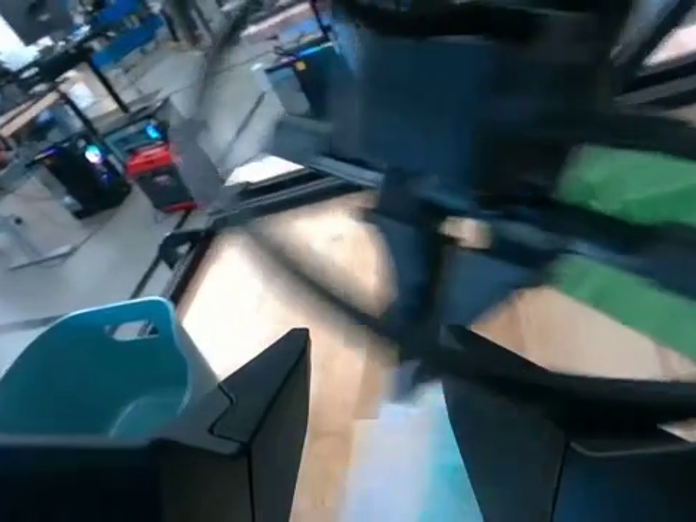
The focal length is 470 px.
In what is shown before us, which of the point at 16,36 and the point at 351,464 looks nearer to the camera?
the point at 351,464

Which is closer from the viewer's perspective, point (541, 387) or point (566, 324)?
point (541, 387)

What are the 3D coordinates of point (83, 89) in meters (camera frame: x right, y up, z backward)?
(-2.152, 1.398, -3.744)

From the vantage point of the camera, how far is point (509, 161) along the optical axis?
117mm

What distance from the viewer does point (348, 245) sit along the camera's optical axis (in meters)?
0.54

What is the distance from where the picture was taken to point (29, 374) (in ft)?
1.37

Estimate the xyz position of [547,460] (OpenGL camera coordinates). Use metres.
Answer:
(0.028, -0.028, -0.066)

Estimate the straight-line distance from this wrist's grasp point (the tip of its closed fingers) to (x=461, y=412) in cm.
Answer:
2.4

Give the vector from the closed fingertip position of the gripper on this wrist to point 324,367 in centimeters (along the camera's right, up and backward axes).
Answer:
(-2.9, -7.6, -31.3)

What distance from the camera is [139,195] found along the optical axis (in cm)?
338.4

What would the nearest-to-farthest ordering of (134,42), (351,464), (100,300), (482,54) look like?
(482,54) → (351,464) → (100,300) → (134,42)

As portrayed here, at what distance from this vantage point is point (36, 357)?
421mm

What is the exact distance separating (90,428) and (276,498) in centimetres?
47.8

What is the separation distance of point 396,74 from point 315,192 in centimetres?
52.9

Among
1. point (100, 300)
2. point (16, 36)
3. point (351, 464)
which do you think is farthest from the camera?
point (16, 36)

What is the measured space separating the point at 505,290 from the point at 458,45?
0.279 ft

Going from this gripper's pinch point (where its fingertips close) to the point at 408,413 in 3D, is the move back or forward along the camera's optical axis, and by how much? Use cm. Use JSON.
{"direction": "forward", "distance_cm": 24.5}

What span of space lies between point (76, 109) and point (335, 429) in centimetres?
382.1

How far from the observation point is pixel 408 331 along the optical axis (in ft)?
0.60

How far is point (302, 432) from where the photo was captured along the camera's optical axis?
0.284 feet

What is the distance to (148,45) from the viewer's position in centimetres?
473.0

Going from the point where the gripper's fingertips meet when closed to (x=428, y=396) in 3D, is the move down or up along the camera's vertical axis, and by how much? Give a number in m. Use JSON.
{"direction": "down", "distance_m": 0.083}

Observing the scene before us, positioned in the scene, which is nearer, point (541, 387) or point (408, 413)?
point (541, 387)

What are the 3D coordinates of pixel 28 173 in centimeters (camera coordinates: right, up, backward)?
(-229.9, 63.1, -329.3)

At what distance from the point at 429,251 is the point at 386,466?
0.724 feet

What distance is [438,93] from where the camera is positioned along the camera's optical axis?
11.2cm

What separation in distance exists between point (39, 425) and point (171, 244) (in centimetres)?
31.0
